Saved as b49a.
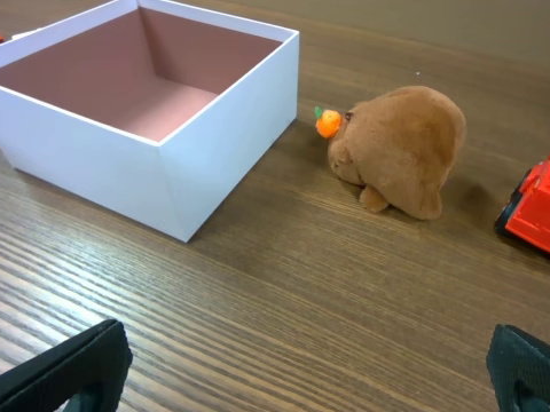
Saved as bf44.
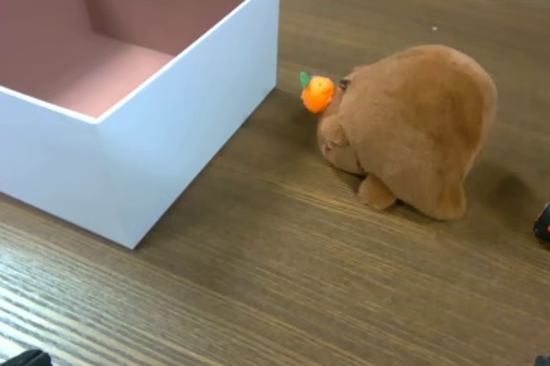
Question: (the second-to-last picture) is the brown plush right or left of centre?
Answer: right

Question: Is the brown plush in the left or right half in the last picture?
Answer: right

